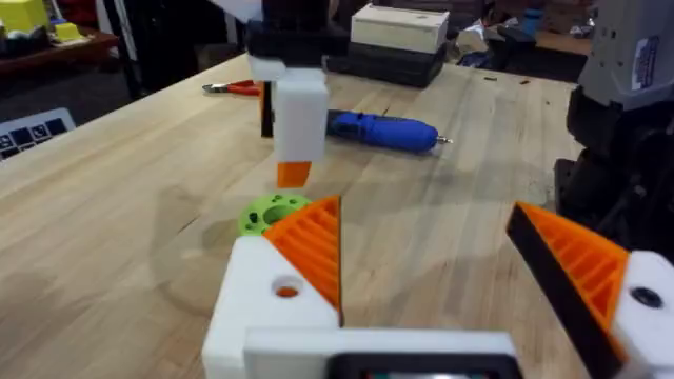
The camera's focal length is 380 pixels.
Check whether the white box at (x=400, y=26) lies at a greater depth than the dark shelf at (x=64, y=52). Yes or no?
no
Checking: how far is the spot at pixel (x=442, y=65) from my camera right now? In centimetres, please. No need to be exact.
~88 cm
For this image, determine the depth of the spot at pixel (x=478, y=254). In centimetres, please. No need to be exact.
~40 cm
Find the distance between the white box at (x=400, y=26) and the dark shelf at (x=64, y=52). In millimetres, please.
~1201 mm
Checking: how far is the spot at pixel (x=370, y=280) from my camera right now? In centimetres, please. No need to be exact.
~37 cm
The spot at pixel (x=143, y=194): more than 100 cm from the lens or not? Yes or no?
no
